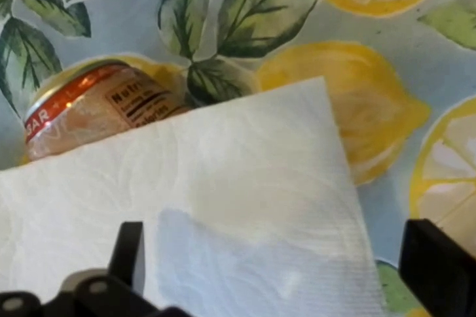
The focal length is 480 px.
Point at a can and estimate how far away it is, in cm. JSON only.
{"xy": [102, 100], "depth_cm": 17.8}
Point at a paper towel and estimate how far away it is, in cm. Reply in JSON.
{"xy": [227, 175], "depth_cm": 16.2}
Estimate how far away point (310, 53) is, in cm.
22.0
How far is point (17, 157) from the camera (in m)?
0.24
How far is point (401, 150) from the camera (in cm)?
21.8
